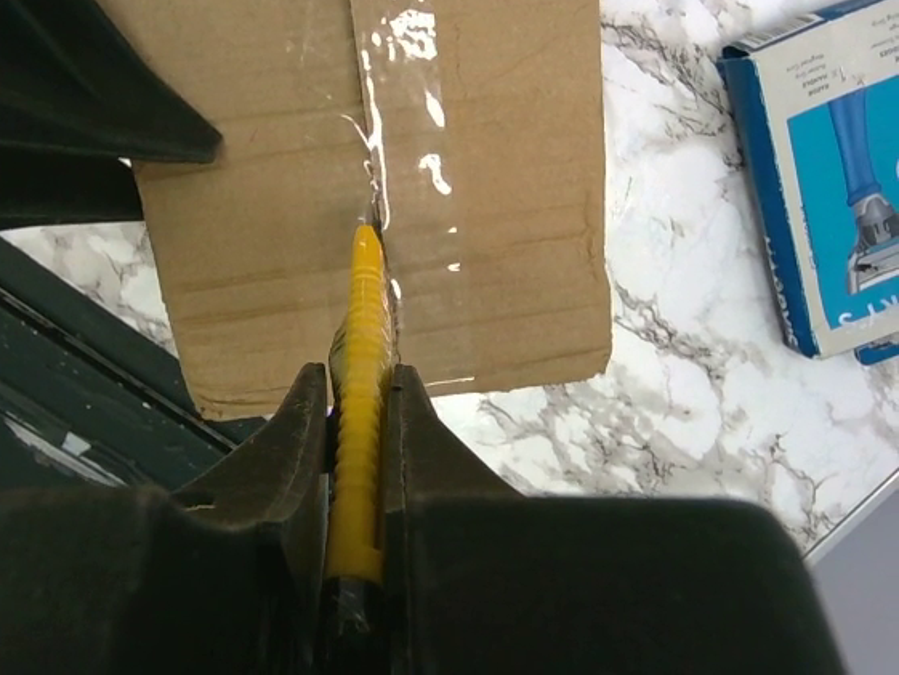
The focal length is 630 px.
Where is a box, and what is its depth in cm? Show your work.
Position in the image: (814, 80)
Edges: (809, 15), (809, 355)
Size in pixels = 355 - 15 = 340 px
True size: about 19.4 cm
Depth = focal length * true size / size in pixels = 630 * 19.4 / 340 = 35.9 cm
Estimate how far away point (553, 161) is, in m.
0.199
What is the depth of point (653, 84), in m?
0.362
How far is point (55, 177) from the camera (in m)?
0.179
